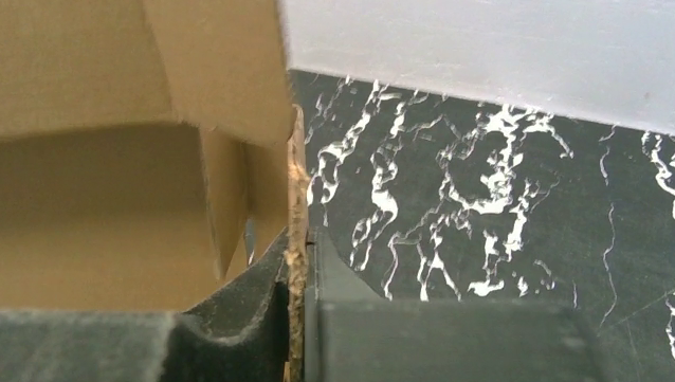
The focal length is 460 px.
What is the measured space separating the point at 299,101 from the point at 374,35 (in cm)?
10.5

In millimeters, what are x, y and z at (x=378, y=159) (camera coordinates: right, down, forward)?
(36, -29, 410)

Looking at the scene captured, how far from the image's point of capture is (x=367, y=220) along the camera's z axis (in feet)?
1.17

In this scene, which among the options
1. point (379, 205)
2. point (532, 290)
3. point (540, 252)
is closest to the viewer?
point (532, 290)

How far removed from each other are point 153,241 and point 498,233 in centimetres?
25.6

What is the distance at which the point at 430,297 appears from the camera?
0.991ft

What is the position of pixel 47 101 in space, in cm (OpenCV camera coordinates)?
(-7.7, -2.4, 11.9)

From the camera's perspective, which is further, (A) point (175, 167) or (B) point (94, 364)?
(A) point (175, 167)

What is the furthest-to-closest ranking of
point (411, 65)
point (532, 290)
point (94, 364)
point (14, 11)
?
point (411, 65) → point (532, 290) → point (14, 11) → point (94, 364)

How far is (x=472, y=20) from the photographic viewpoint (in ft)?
1.42

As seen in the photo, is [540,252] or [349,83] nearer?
[540,252]

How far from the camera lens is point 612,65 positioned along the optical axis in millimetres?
404

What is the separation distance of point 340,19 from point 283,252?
42.5 centimetres

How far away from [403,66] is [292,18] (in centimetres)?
13.8

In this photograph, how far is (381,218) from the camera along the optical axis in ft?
1.17

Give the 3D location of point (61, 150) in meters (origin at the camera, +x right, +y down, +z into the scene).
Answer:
(-0.089, -0.013, 0.144)

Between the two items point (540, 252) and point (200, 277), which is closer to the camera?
point (200, 277)

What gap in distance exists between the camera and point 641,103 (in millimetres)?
412

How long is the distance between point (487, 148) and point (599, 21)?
0.14 meters

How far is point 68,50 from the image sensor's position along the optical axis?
0.375 ft

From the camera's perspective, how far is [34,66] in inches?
4.52

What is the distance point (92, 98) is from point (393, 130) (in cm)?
34.3

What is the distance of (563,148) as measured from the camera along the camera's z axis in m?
0.41
